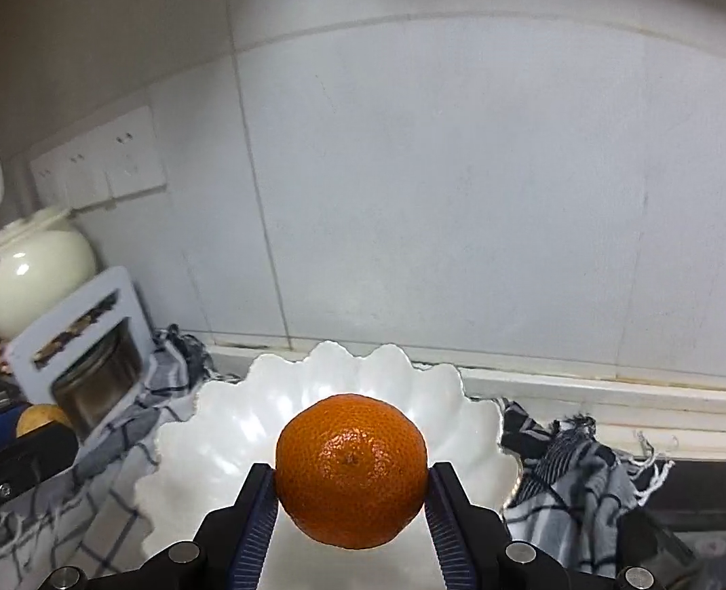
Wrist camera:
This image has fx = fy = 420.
Operator: What's the distance from my viewpoint to pixel (472, 120)? Report lengths in centimetres.
Robot: 29.4
Operator: What's the distance from my viewpoint to pixel (623, 189)? Report lengths in centimetres.
Robot: 27.7
Operator: What's the distance from my viewpoint to pixel (165, 338)? Report lengths in centimetres.
Robot: 43.5
Operator: What's the distance from my viewpoint to pixel (58, 519)? Report lengths in centimetres.
Robot: 28.8
Operator: What's the distance from my viewpoint to pixel (30, 414)? Report lengths in centimetres.
Robot: 12.1
